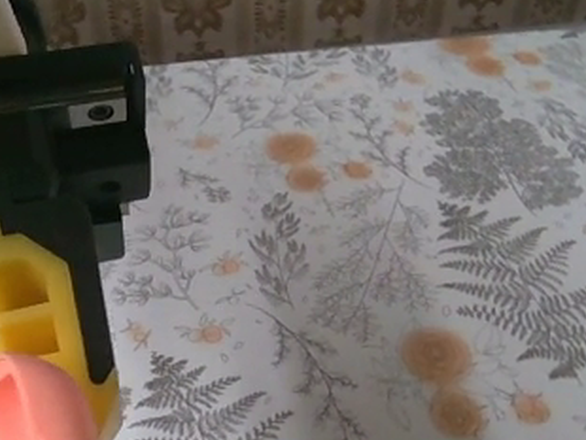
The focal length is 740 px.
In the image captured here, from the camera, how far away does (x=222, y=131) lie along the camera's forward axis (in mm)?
599

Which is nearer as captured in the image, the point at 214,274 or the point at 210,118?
the point at 214,274

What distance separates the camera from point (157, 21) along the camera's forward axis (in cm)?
73.4

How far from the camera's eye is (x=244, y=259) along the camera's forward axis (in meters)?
0.487

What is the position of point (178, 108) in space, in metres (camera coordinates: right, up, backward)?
(-0.097, 0.092, -0.622)

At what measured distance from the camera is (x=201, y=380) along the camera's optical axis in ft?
1.351

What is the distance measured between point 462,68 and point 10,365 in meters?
0.607

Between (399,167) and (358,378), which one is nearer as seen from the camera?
(358,378)

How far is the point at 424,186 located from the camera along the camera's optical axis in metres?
0.551

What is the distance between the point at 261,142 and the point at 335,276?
15.5 centimetres

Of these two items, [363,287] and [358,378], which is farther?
[363,287]

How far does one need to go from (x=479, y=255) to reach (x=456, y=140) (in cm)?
12.8

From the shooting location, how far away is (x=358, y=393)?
1.347 feet

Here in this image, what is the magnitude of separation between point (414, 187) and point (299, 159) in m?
0.088

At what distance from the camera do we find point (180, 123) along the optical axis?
23.84 inches

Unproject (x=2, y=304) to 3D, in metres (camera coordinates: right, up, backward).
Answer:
(-0.059, -0.017, -0.144)

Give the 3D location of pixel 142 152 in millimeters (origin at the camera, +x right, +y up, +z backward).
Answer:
(-37, 16, -178)

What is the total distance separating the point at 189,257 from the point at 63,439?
14.75 inches

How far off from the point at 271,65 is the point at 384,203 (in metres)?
0.207

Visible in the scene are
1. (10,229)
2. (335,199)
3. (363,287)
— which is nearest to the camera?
(10,229)

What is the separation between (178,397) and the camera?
15.82 inches

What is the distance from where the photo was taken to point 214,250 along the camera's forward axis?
494mm

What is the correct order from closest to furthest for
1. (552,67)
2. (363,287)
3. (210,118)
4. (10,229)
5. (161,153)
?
1. (10,229)
2. (363,287)
3. (161,153)
4. (210,118)
5. (552,67)
